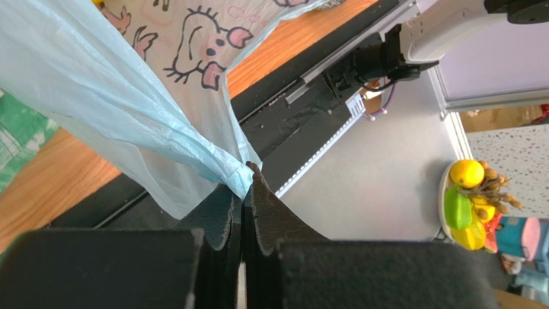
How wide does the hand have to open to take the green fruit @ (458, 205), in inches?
2.3 in
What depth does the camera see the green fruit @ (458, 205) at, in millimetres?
743 mm
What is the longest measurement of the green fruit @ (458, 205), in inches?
3.7 in
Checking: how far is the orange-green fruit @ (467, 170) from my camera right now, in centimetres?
76.5 cm
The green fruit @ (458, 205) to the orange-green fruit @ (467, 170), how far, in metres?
0.089 m
